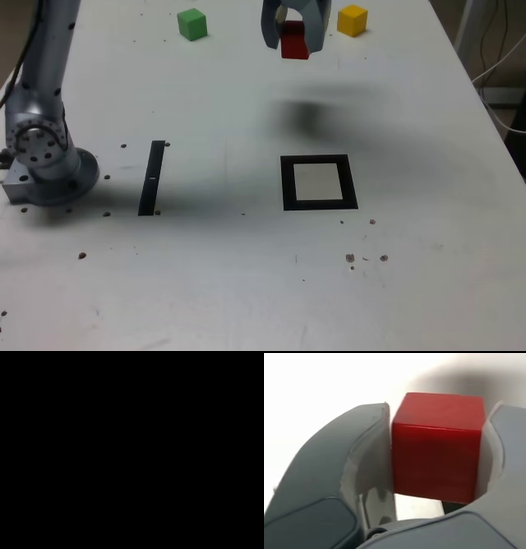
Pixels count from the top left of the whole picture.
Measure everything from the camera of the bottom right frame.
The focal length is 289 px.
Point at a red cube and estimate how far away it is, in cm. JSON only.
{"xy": [438, 446], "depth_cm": 11.5}
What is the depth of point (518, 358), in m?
0.224
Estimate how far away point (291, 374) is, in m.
0.265
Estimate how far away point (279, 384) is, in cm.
27.3
